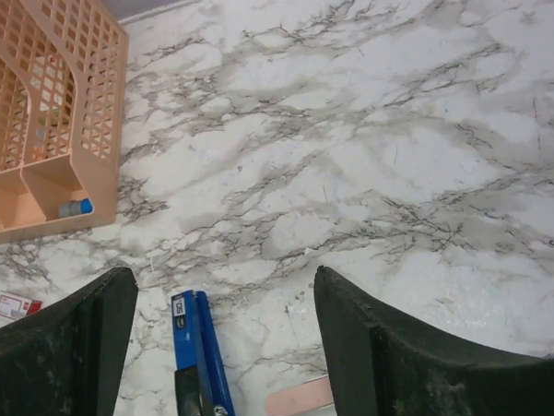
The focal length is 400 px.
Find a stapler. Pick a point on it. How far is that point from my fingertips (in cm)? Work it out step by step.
Where the fingertips would meet: at (223, 274), depth ≈ 14.9 cm
Stapler: at (204, 400), depth ≈ 36.6 cm
Ahead = object depth − fingertip depth = 36.6 − 14.9 = 21.7 cm
Right of the fingertips ≈ -2.6 cm
Down from the fingertips ≈ 14.4 cm
Distance = √(ahead² + right² + down²) = √(21.7² + (-2.6)² + 14.4²) = 26.2 cm
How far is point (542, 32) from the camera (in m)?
0.396
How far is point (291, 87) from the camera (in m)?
0.491
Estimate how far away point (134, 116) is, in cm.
58.0
